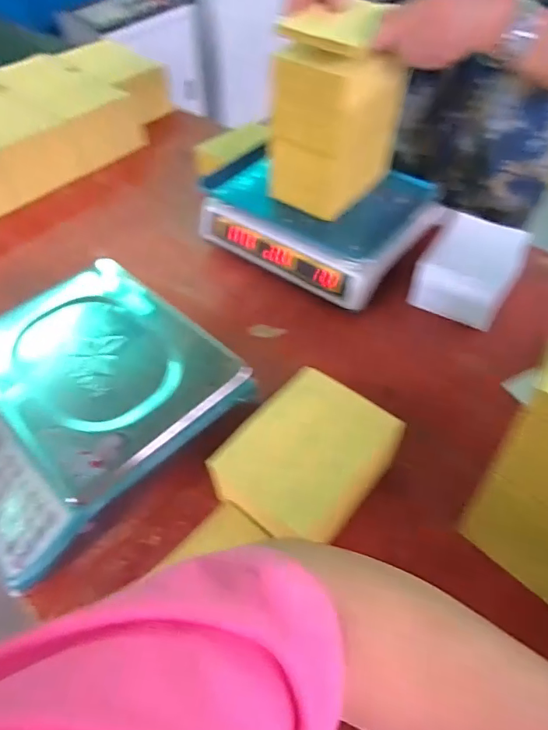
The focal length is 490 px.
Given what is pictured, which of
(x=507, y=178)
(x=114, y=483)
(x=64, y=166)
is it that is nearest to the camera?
(x=114, y=483)

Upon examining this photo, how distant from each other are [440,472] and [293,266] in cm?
36.9

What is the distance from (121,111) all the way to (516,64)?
810mm

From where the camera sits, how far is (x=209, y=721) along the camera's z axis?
0.536 feet

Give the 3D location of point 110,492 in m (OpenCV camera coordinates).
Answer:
(-0.164, 0.127, 0.486)

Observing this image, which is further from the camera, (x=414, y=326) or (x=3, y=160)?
(x=3, y=160)

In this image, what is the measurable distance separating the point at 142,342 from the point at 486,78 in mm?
743

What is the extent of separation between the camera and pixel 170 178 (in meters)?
0.976

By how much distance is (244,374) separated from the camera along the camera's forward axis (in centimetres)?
54.8

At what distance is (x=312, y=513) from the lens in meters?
0.487

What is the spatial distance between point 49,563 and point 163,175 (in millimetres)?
776

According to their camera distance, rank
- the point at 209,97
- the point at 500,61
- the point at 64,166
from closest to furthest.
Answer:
the point at 500,61, the point at 64,166, the point at 209,97

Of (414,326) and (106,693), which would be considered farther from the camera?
(414,326)

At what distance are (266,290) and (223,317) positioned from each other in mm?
92

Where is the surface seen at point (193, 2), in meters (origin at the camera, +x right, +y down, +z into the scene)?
(-0.367, -1.650, 2.212)

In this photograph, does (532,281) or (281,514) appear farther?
(532,281)

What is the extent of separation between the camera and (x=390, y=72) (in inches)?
24.98

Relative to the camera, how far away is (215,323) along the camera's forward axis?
71.8 cm

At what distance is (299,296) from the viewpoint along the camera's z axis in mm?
767

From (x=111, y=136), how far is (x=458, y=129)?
2.391 feet

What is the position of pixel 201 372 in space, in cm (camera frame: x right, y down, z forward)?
(-8.5, 0.9, 56.6)

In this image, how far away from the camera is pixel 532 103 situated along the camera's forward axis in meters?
0.825

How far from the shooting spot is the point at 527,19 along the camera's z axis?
573 mm
